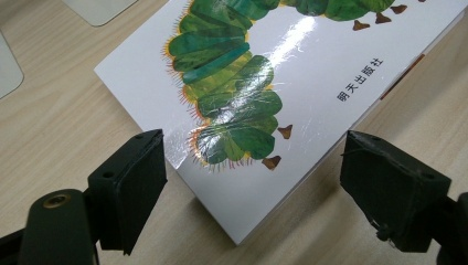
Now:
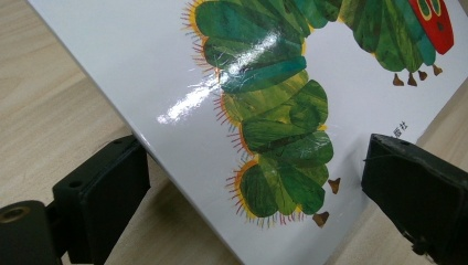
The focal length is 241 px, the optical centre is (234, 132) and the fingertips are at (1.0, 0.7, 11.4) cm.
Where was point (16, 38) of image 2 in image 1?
[58, 63]
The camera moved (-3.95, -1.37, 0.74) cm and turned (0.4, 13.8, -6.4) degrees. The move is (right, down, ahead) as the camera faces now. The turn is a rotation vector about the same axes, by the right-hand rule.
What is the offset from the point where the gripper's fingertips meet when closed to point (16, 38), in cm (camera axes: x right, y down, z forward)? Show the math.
In image 1: (58, 63)
Lens distortion: small
Corrected for the turn = (58, 63) rotated by (-0.4, -13.8, 6.4) degrees = (-40, 20)
Parallax in x = -40 - 16 = -56 px
Pixels from centre = -40 - 234 = -274 px
Depth = (focal length * move right - pixels from centre * move ahead) / parallax = (241 * (-3.95) - (-274) * 0.74) / (-56) = (-951.95 - (-202.76)) / (-56) = -749.19 / (-56) = 13.4 cm
Right of the camera ≈ -12.3 cm
Down from the camera ≈ -5.3 cm
From the fingertips = (right, down, depth) - fingertips = (-12.3, -5.3, 13.4) - (1.0, 0.7, 11.4) = (-13.3, -6.0, 2.0) cm
Would the fingertips close on that exact spot? no
